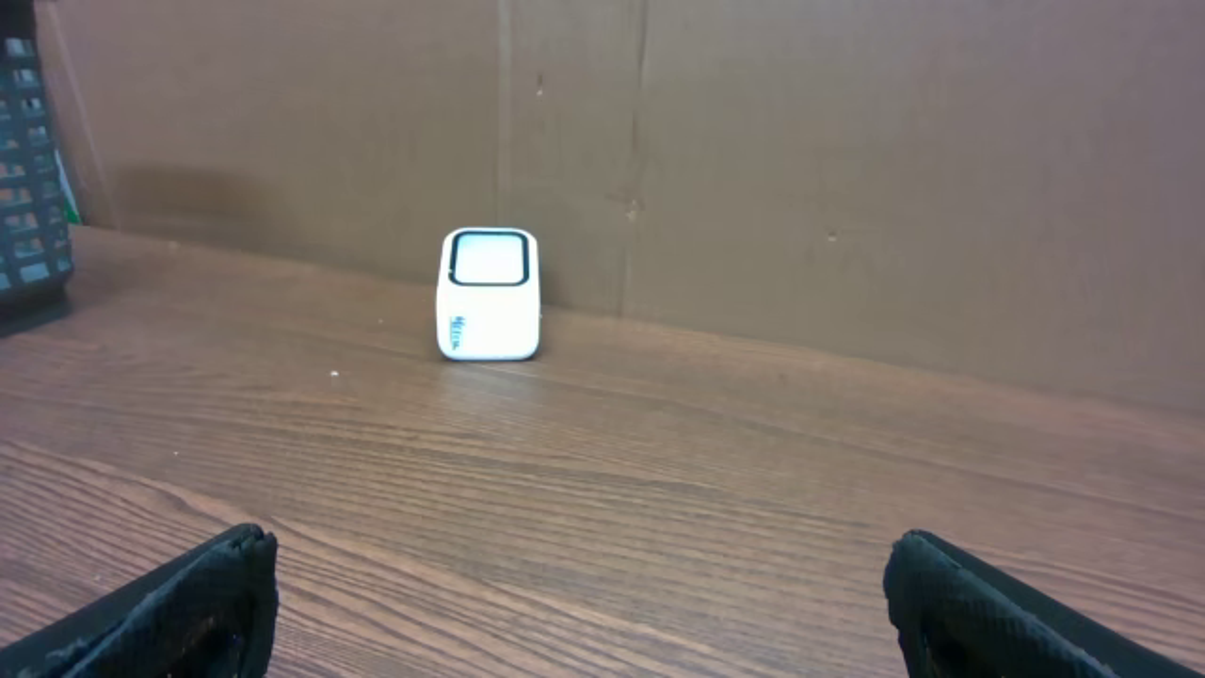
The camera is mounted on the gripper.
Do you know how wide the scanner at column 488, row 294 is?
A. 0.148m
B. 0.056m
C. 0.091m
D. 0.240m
C. 0.091m

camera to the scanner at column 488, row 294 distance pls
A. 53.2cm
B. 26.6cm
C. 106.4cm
A. 53.2cm

